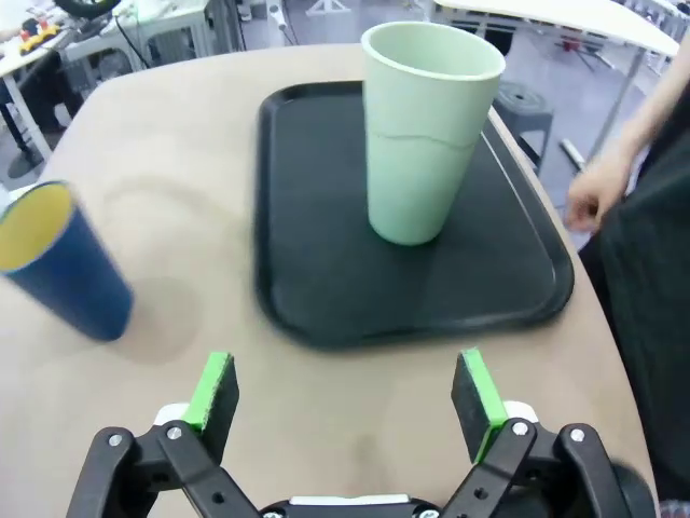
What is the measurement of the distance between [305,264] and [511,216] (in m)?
0.196

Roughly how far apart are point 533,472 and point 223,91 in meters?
0.527

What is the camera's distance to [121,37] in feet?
3.592

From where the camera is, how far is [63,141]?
43.0 cm

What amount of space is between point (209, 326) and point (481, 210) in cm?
25.5

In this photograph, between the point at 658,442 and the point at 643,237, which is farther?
the point at 643,237

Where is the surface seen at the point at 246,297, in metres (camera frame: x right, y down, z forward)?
(-0.077, 0.023, 0.295)

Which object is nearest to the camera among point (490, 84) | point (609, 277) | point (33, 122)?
point (490, 84)

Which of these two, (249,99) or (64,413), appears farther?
(249,99)

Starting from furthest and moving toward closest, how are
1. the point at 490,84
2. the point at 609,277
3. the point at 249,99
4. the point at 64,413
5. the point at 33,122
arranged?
1. the point at 33,122
2. the point at 249,99
3. the point at 609,277
4. the point at 64,413
5. the point at 490,84

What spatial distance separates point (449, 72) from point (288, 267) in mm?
192

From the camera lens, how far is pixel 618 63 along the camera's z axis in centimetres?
263.1

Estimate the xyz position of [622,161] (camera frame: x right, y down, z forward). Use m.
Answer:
(0.322, -0.124, 0.362)

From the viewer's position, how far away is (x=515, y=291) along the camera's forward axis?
296 millimetres

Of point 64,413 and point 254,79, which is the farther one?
point 254,79

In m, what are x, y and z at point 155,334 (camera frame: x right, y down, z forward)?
(-0.148, 0.051, 0.276)

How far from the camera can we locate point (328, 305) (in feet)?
0.947

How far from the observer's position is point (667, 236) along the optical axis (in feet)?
0.777

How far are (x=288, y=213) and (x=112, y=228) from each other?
179 millimetres

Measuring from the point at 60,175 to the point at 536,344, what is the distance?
0.547 meters

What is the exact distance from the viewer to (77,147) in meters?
0.418

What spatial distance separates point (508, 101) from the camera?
52.37 inches

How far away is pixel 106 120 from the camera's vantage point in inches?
17.69
